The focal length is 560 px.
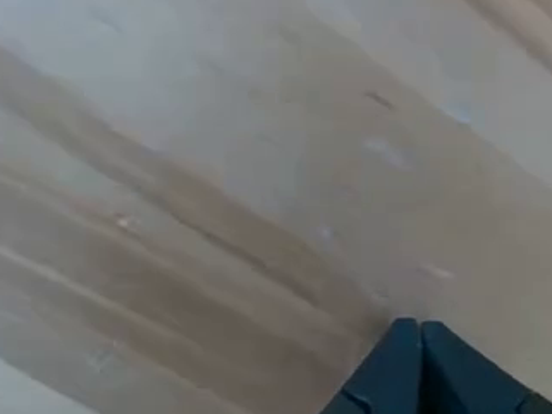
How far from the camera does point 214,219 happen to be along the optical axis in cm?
10.1

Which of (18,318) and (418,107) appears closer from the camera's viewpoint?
(418,107)

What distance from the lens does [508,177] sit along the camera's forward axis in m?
0.091

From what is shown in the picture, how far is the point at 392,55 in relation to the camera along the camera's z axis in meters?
0.090

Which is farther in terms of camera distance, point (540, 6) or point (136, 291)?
point (136, 291)

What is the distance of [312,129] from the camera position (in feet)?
0.312

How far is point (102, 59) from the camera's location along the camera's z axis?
9.9cm

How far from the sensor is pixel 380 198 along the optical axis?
9.5cm

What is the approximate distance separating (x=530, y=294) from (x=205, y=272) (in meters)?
0.059

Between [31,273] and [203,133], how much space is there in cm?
4.2

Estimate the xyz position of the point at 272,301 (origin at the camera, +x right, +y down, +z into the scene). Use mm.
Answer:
(0, 17, 103)

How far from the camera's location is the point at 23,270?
0.360ft

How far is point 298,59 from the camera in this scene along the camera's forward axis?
0.305ft

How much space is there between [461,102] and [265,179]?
3.5 centimetres

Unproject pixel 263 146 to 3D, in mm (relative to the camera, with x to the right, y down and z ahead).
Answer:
(-2, -10, 97)

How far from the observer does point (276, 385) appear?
10.6 cm

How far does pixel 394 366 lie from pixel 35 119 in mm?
73

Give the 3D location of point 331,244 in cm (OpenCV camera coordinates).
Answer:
(1.0, 0.7, 9.9)

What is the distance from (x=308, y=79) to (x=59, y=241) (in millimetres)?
53

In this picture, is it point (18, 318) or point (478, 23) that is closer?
point (478, 23)
